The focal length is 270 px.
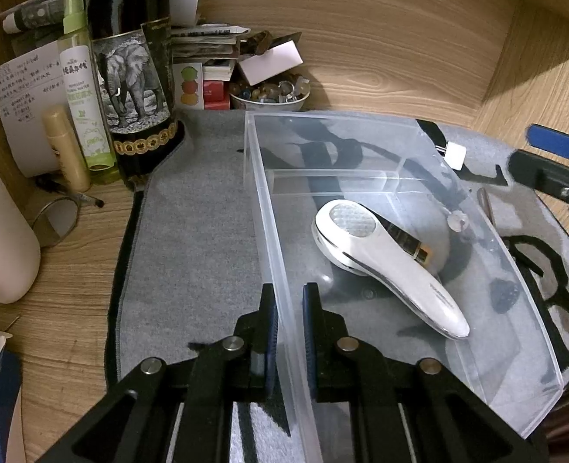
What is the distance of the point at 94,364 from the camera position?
0.452 feet

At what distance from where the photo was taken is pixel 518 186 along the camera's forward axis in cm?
33.3

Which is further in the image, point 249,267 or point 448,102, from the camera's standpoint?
point 448,102

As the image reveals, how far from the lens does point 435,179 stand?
20.3 cm

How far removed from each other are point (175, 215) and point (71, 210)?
13.5 cm

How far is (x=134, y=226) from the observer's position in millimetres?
203

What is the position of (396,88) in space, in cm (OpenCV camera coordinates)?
(19.4, -24.9, 38.9)

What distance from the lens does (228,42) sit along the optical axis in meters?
0.210

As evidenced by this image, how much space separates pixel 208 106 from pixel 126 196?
13.2cm

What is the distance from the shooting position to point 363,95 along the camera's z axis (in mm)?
397

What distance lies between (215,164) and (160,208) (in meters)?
0.074

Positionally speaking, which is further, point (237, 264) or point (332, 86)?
point (332, 86)

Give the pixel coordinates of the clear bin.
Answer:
[486,284]

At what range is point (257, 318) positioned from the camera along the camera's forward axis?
9.5cm

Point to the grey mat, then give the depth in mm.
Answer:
(196, 248), 198 mm

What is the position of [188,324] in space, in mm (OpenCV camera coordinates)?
(-63, 61, 161)

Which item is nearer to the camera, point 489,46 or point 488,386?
point 488,386

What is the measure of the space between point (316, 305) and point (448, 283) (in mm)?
161

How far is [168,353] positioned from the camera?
0.147 m
